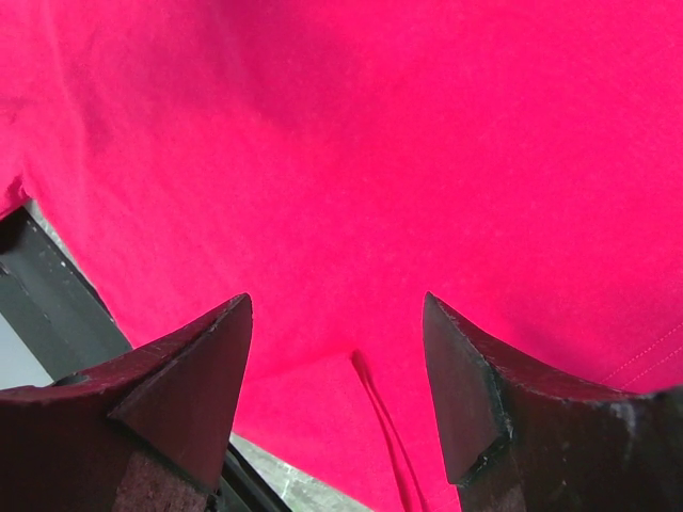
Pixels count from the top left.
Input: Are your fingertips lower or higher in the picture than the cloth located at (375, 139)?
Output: In the picture, the fingertips appear lower than the cloth located at (375, 139).
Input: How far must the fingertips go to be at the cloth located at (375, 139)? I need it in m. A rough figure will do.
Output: I'd put it at 0.12 meters.
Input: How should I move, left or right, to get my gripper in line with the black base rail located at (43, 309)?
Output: That's left.
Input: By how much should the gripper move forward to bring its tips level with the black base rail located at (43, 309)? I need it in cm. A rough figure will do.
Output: Close to 13 centimeters.
